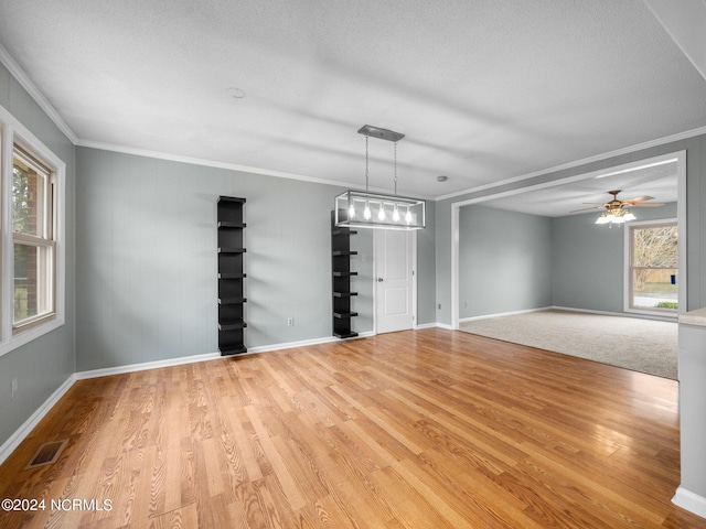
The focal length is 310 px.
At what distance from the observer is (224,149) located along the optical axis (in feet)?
12.2

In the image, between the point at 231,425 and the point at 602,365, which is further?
the point at 602,365

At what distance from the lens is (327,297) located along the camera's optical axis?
498 centimetres

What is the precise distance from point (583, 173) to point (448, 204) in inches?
89.2

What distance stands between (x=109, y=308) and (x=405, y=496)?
12.1 ft

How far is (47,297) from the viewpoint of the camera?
291 cm

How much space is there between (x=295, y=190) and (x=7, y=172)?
3.04 m

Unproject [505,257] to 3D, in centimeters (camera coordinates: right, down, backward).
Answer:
(378, -18, -771)

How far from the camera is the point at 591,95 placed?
251cm

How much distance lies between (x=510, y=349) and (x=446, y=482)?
10.9 ft

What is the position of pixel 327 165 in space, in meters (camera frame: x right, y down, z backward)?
(-0.36, -1.36, -4.30)

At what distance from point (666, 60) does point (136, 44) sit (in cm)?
344

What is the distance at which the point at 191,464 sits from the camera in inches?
75.7

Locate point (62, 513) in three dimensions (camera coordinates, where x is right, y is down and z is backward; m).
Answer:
(-1.45, 1.24, -1.56)

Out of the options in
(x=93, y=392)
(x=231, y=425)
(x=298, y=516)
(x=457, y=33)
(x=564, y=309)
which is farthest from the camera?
(x=564, y=309)

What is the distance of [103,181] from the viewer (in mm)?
3547

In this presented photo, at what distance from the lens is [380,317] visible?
18.2ft

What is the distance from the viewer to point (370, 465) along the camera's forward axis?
190cm

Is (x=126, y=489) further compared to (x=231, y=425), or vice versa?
(x=231, y=425)

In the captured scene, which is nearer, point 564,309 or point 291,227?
point 291,227

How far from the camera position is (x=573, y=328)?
5926 millimetres

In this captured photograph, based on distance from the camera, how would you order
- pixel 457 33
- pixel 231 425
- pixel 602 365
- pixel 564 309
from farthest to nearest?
pixel 564 309 → pixel 602 365 → pixel 231 425 → pixel 457 33

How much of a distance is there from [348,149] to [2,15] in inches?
107
